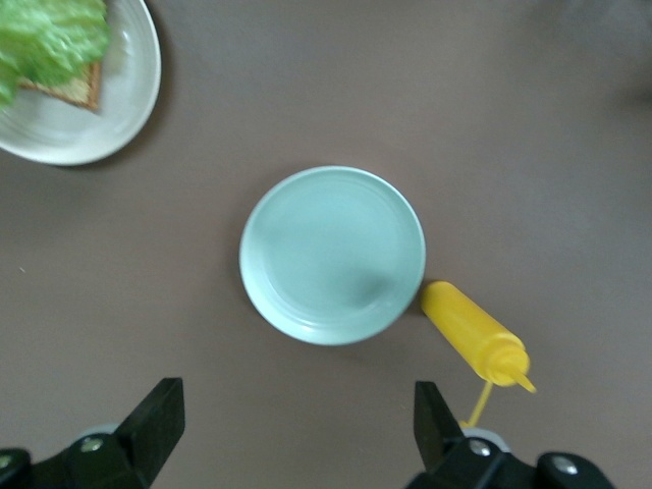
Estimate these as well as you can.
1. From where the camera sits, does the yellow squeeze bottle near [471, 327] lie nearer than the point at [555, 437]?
Yes.
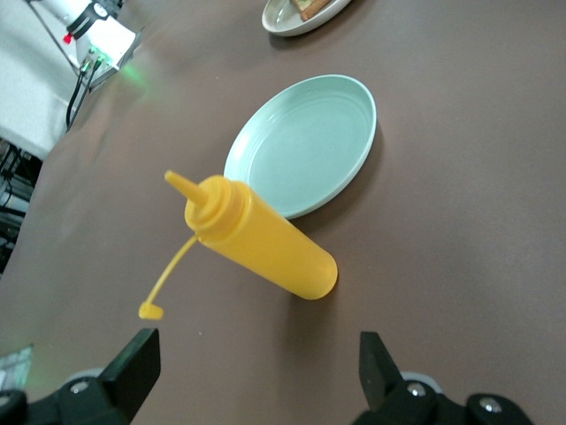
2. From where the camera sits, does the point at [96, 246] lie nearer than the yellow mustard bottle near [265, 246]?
No.
